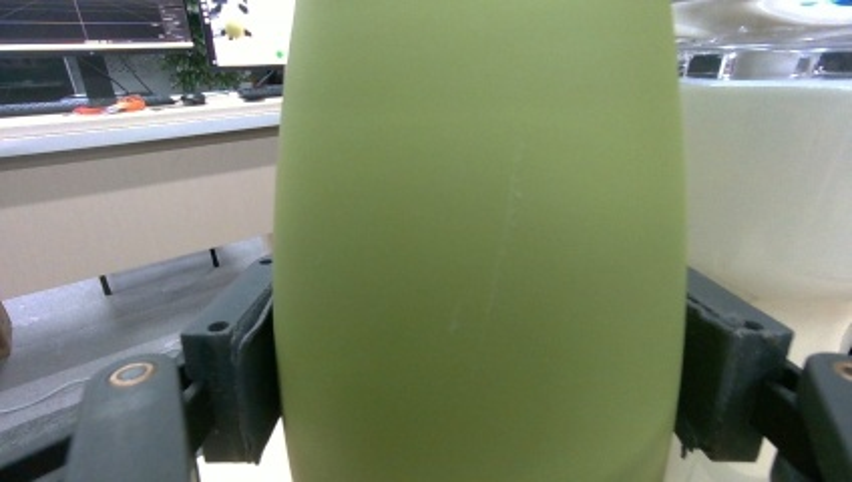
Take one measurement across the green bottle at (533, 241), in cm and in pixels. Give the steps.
Physical span ≈ 5.4 cm
Endpoints: (276, 241), (684, 241)
Span in pixels = 684 − 276 = 408 px
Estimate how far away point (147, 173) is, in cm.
121.6
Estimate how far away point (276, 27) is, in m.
1.596
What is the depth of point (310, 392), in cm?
6.3
